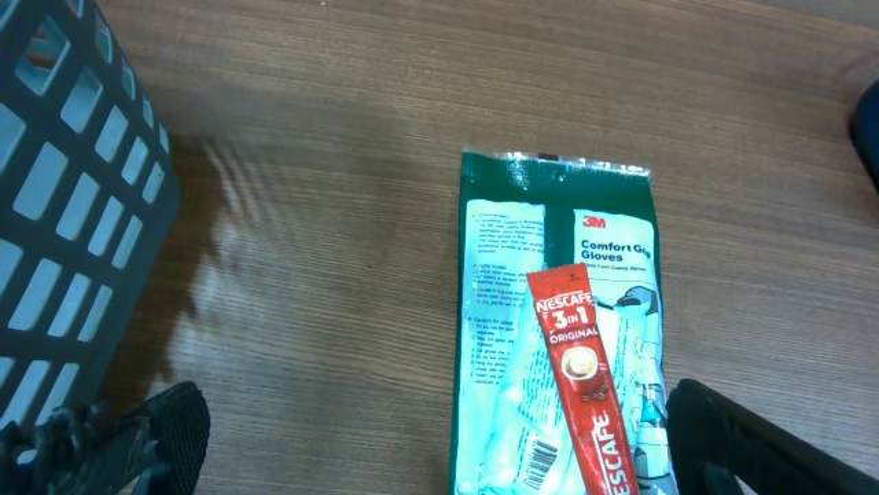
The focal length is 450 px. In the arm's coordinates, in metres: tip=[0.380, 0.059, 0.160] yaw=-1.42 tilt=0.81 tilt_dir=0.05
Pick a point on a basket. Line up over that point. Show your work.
Basket: at (89, 187)
Going straight down, the gripper lands at: (409, 409)
Error right in the image ~ -0.136 m
Error up in the image ~ 0.083 m
Image right, in the arm's axes = (cos(yaw), sin(yaw)) = (cos(-1.42), sin(-1.42)) = (0.150, -0.989)
Image up, in the arm's axes = (-sin(yaw), cos(yaw)) = (0.989, 0.150)
Move = error right * image right + error up * image up = -0.136 * (0.150, -0.989) + 0.083 * (0.989, 0.150) = (0.062, 0.147) m
Goal = tip + move = (0.380, 0.059) + (0.062, 0.147) = (0.442, 0.206) m
Length of the move = sqrt(0.062**2 + 0.147**2) = 0.160 m
Lined up before the move (within 0.02 m)? 0.160 >= 0.02, so no
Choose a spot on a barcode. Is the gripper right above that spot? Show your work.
Barcode: at (544, 453)
Going straight down, the gripper lands at: (409, 409)
Error right in the image ~ 0.067 m
Error up in the image ~ -0.020 m
Image right, in the arm's axes = (cos(yaw), sin(yaw)) = (cos(-1.42), sin(-1.42)) = (0.150, -0.989)
Image up, in the arm's axes = (-sin(yaw), cos(yaw)) = (0.989, 0.150)
Move = error right * image right + error up * image up = 0.067 * (0.150, -0.989) + (-0.020) * (0.989, 0.150) = (-0.010, -0.069) m
Goal = tip + move = (0.380, 0.059) + (-0.010, -0.069) = (0.370, -0.010) m
Length of the move = sqrt((-0.010)**2 + (-0.069)**2) = 0.070 m
Lined up (within 0.02 m)? 0.070 >= 0.02, so no
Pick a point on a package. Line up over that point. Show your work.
Package: at (556, 212)
Going straight down, the gripper lands at: (409, 409)
Error right in the image ~ 0.092 m
Error up in the image ~ 0.122 m
Image right, in the arm's axes = (cos(yaw), sin(yaw)) = (cos(-1.42), sin(-1.42)) = (0.150, -0.989)
Image up, in the arm's axes = (-sin(yaw), cos(yaw)) = (0.989, 0.150)
Move = error right * image right + error up * image up = 0.092 * (0.150, -0.989) + 0.122 * (0.989, 0.150) = (0.134, -0.073) m
Goal = tip + move = (0.380, 0.059) + (0.134, -0.073) = (0.514, -0.014) m
Length of the move = sqrt(0.134**2 + (-0.073)**2) = 0.153 m
Lined up before the move (within 0.02 m)? 0.153 >= 0.02, so no
